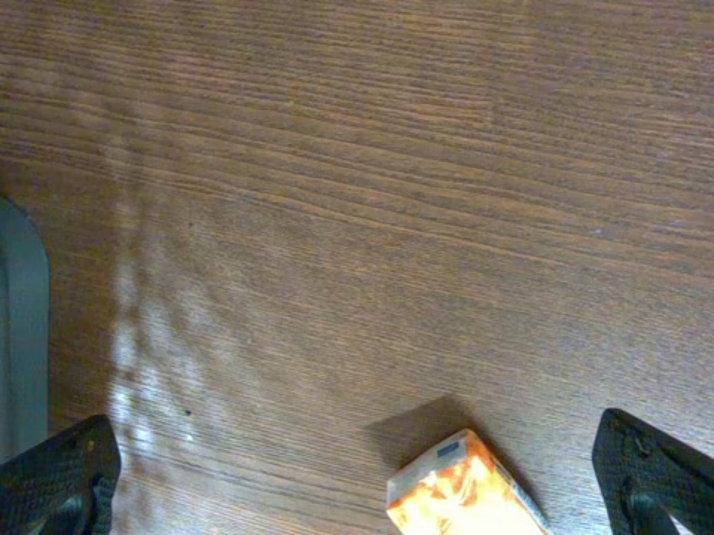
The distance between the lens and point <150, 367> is 27 centimeters.
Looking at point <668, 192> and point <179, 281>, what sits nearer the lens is point <668, 192>.
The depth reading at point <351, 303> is 23 centimeters.
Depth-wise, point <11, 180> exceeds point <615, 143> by 7 centimeters.
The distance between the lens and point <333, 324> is 24 centimeters.
